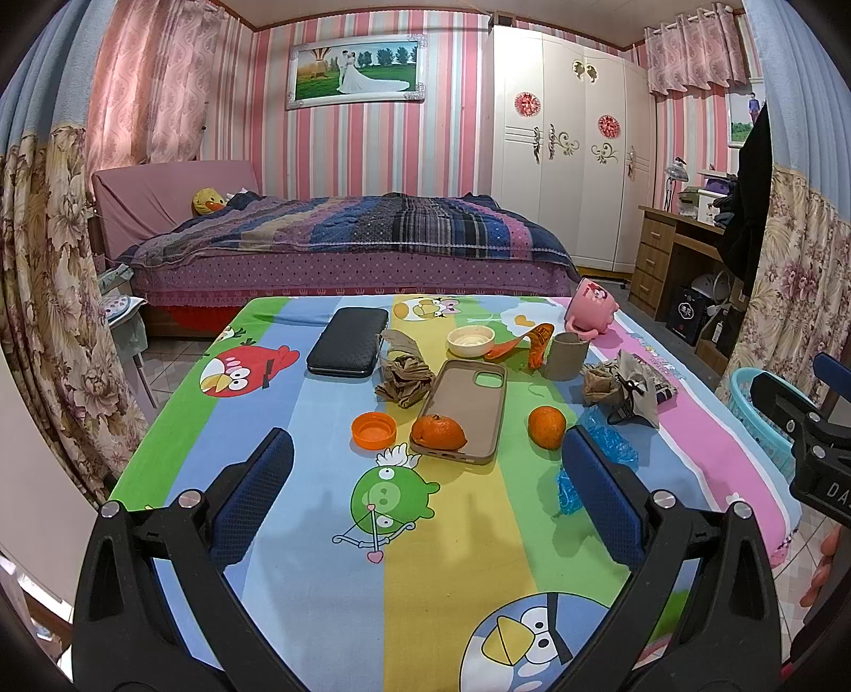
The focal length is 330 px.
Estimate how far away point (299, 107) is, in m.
2.405
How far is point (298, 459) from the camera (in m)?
0.255
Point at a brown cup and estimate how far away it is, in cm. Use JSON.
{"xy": [568, 362], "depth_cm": 35.5}
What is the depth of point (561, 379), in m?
0.366
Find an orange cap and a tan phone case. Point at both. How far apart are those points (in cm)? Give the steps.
Orange cap: at (373, 430), depth ≈ 29.1 cm
Tan phone case: at (468, 407), depth ≈ 32.4 cm
Gap across the image ≈ 9.2 cm
Depth gap = 32.4 − 29.1 = 3.3 cm
Straight-line distance = √(gap across the image² + depth gap²) = √(9.2² + 3.3²) = 9.8 cm
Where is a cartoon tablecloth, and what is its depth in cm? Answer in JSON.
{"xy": [330, 574], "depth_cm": 16.7}
